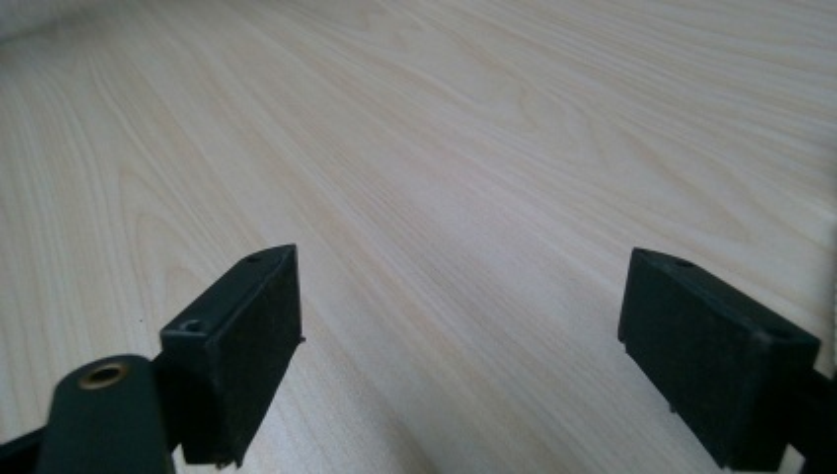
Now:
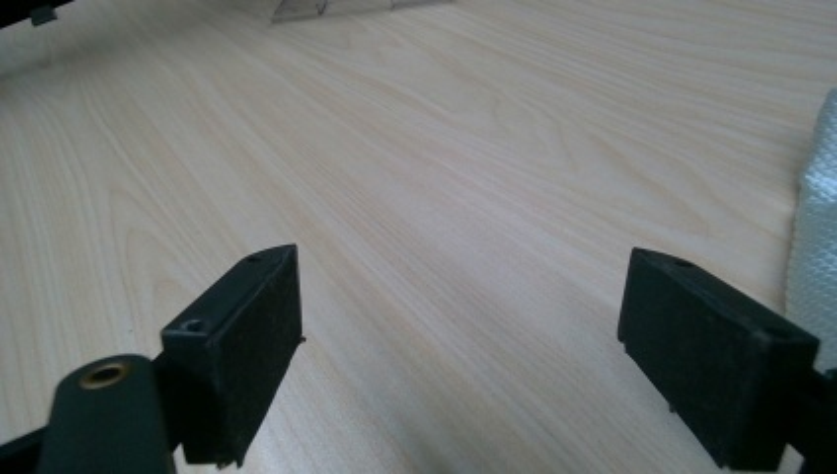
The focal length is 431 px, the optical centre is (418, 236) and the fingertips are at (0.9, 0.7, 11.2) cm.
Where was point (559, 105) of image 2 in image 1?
[590, 99]
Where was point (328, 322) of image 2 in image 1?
[347, 319]
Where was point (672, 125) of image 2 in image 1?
[710, 124]
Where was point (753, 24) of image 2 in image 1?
[796, 19]
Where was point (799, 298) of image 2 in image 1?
out of view
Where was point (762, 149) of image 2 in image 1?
[807, 152]
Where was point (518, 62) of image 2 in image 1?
[546, 51]
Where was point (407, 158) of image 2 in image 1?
[430, 149]
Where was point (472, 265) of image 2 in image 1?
[499, 265]
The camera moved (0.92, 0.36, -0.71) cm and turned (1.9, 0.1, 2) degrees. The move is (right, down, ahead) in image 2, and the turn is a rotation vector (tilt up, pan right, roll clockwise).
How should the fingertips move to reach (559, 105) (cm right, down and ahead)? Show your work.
Match in image 1: (590, 99)
Lens distortion: small
With the camera's turn undone = (590, 99) rotated by (-1.9, -0.1, -2) degrees = (583, 109)
Disparity in x = 583 - 559 = 24 px
Pixels from centre = 583 - 418 = 165 px
Depth = (focal length * move right - pixels from centre * move ahead) / disparity = (431 * 0.92 - 165 * (-0.71)) / 24 = (396.52 - (-117.15)) / 24 = 513.67 / 24 = 21.4 cm
Right of the camera = (x - centre x) * depth / focal length = (559 - 418) * 21.4 / 431 = 7.0 cm
Down from the camera = (y - centre y) * depth / focal length = (105 - 236) * 21.4 / 431 = -6.5 cm
From the fingertips = (right, down, depth) - fingertips = (7.0, -6.5, 21.4) - (0.9, 0.7, 11.2) = (6.1, -7.2, 10.2) cm
Between the fingers? no
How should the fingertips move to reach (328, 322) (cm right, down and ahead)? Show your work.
Match in image 1: (347, 319)
Lens distortion: small
With the camera's turn undone = (347, 319) rotated by (-1.9, -0.1, -2) degrees = (349, 336)
Disparity in x = 349 - 328 = 21 px
Pixels from centre = 349 - 418 = -69 px
Depth = (focal length * move right - pixels from centre * move ahead) / disparity = (431 * 0.92 - (-69) * (-0.71)) / 21 = (396.52 - 48.99) / 21 = 347.53 / 21 = 16.5 cm
Right of the camera = (x - centre x) * depth / focal length = (328 - 418) * 16.5 / 431 = -3.4 cm
Down from the camera = (y - centre y) * depth / focal length = (322 - 236) * 16.5 / 431 = 3.3 cm
From the fingertips = (right, down, depth) - fingertips = (-3.4, 3.3, 16.5) - (0.9, 0.7, 11.2) = (-4.3, 2.6, 5.3) cm
Between the fingers? no
